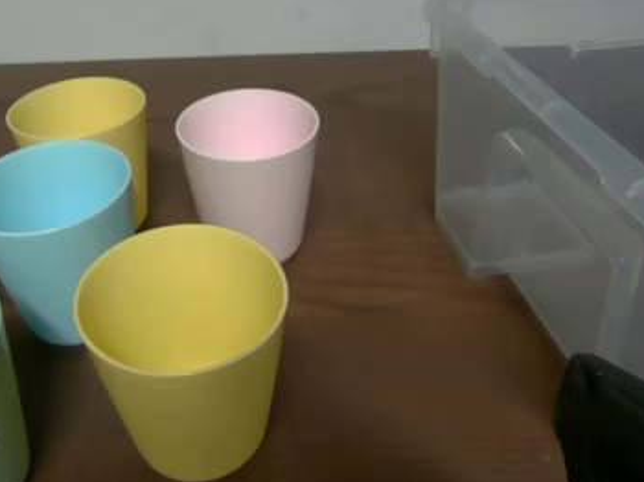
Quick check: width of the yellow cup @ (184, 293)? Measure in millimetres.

67mm

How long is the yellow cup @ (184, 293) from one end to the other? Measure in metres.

0.098m

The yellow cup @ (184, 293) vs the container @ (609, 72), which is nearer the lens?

The yellow cup

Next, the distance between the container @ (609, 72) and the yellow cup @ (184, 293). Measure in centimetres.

28.2cm

